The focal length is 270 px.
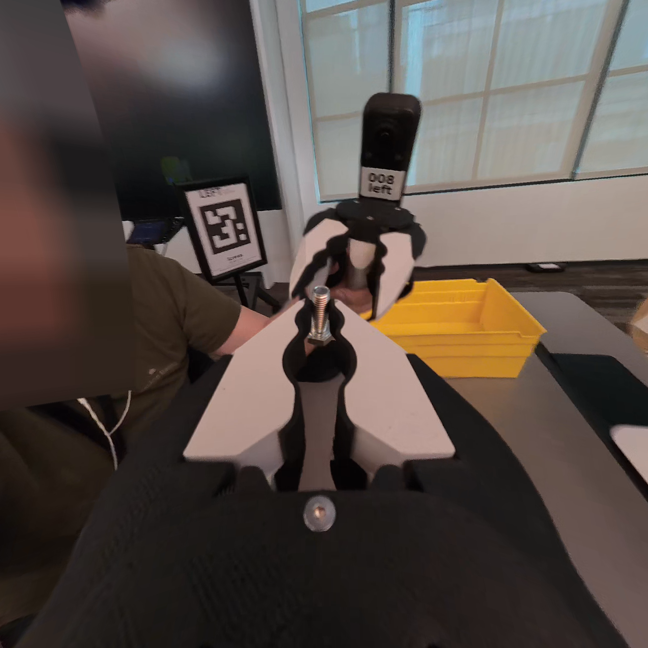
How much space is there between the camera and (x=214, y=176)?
1435 millimetres

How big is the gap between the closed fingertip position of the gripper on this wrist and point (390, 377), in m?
0.077

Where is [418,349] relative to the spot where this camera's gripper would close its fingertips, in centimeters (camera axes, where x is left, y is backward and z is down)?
(-15.9, -30.0, 5.6)

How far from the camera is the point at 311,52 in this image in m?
2.297

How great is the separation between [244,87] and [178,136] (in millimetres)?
422

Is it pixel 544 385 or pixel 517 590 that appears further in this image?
pixel 544 385

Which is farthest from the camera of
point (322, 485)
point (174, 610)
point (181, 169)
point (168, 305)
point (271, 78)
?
point (271, 78)

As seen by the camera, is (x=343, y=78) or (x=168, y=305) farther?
(x=343, y=78)

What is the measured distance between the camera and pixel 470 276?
2633mm

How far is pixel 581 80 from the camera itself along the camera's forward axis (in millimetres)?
2059

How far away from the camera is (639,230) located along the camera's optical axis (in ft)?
7.833

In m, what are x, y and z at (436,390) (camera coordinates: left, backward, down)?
(-0.033, -0.081, 0.020)

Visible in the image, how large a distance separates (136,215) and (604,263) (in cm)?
392.3

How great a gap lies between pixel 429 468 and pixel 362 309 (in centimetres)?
22.7

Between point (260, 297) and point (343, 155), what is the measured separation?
5.447ft

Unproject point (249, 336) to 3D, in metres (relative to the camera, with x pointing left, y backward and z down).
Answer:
(0.136, -0.495, 0.024)

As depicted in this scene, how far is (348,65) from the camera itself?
2.290 meters

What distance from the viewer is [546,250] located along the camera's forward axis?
2.600m

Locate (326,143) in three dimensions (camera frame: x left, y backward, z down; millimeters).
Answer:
(-24, -2590, -1722)

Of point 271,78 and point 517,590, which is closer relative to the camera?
point 517,590

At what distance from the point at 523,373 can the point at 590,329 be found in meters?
0.227

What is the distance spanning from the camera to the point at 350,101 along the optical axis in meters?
2.402

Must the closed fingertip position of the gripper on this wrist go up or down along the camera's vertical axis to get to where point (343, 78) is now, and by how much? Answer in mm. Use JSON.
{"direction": "up", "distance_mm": 2097}

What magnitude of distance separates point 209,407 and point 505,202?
10.314 ft

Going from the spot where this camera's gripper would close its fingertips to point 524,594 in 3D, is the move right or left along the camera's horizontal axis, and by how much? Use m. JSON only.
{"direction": "right", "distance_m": 0.032}

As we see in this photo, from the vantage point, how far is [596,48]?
196.6cm

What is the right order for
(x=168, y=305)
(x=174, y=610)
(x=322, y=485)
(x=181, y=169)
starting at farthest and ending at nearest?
(x=181, y=169)
(x=168, y=305)
(x=322, y=485)
(x=174, y=610)
